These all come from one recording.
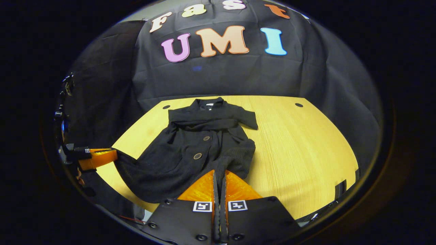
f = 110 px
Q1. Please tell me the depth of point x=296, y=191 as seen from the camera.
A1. Point x=296, y=191 sits about 0.176 metres away.

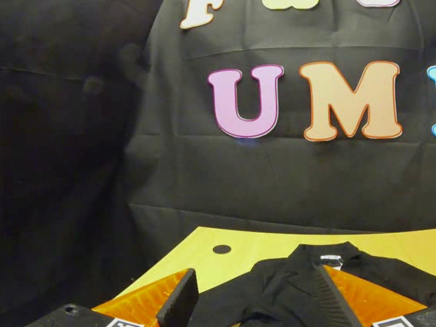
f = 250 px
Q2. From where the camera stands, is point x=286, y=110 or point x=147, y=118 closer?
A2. The nearer one is point x=286, y=110.

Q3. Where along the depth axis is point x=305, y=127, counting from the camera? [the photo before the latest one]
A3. Its depth is about 0.369 metres.

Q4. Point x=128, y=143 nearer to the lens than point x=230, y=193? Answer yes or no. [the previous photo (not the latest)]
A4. No.

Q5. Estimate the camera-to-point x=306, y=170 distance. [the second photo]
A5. 0.772 metres or so.

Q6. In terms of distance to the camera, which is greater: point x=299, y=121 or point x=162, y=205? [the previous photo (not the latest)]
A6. Point x=299, y=121 sits farther back.

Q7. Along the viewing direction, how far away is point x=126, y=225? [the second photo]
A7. Somewhere near 0.998 metres.

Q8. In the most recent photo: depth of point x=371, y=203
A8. Point x=371, y=203 sits about 0.684 metres away.

